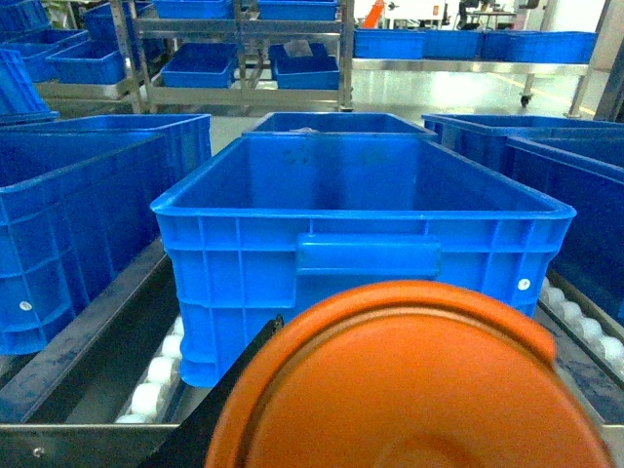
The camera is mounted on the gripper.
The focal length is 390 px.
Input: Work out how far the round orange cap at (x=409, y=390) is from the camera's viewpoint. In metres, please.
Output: Around 0.09 metres
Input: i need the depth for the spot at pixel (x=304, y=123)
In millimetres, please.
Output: Around 1098 millimetres
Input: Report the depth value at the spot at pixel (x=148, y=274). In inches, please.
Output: Around 19 inches
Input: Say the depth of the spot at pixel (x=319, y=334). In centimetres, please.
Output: Around 10 centimetres
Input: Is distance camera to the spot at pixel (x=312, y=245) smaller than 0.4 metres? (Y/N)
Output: Y
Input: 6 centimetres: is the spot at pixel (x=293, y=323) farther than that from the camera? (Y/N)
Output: Y
